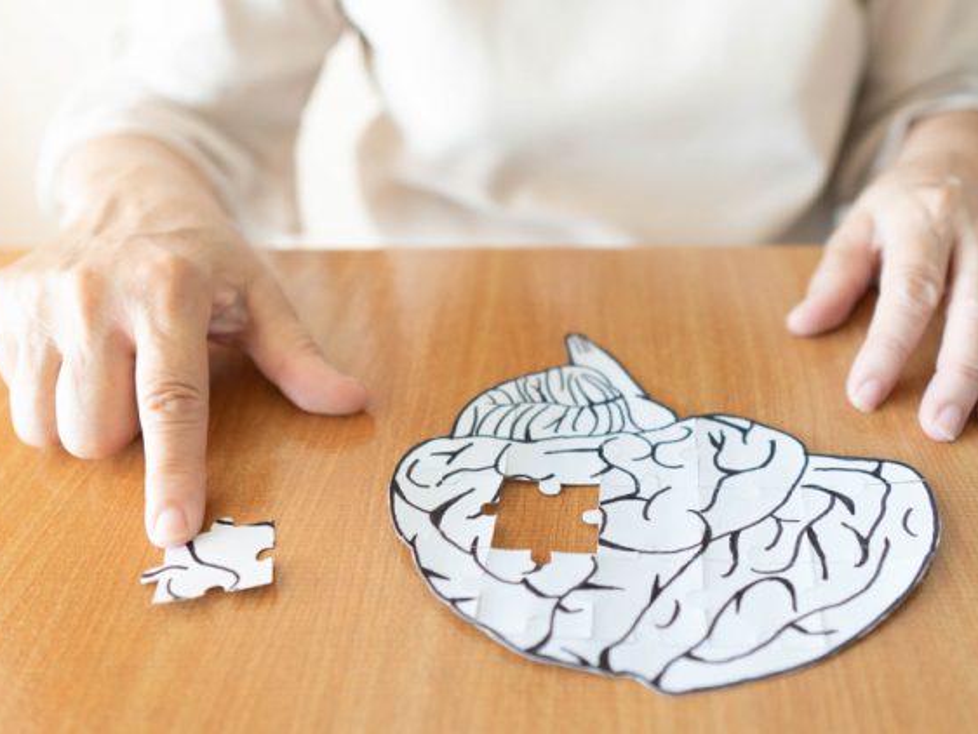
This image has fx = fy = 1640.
What distance is point (127, 569) from the camera at? around 48.8 cm
Tell me the distance between the camera and the white paper at (663, 534). around 49.4 cm
Measure the straight-line distance from the brain puzzle piece at (214, 562) to the white paper at (663, 534). around 13.5 cm
